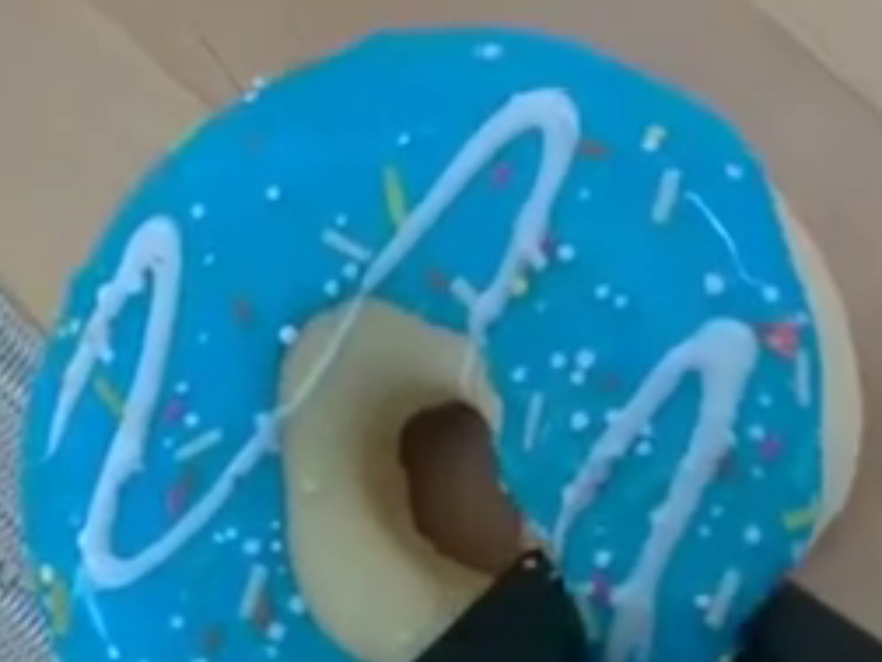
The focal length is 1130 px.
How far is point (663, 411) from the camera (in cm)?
9.0
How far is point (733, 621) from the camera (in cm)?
9.1
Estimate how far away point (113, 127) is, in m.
0.14
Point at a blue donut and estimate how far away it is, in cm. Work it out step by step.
Location: (204, 478)
Opposite edges: (58, 322), (784, 577)
Span in pixels = sqrt((784 - 58)**2 + (577 - 322)**2) = 769 px
Actual span ~ 7.1 cm
Depth = focal length * actual span / span in pixels = 1130 * 7.1 / 769 = 10.4 cm
